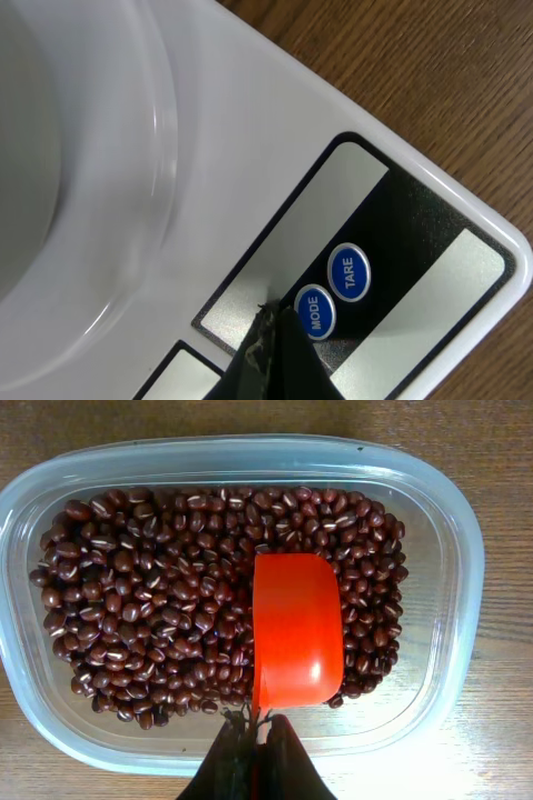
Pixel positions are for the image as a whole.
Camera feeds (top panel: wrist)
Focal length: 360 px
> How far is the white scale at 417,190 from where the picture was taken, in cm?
8.6 cm.
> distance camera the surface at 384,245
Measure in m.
0.090 m.
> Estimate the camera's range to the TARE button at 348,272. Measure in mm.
92 mm.
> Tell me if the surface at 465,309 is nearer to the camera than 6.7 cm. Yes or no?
No.
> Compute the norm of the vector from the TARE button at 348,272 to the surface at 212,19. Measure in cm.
7.5 cm.
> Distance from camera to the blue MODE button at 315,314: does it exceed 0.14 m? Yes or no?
No.
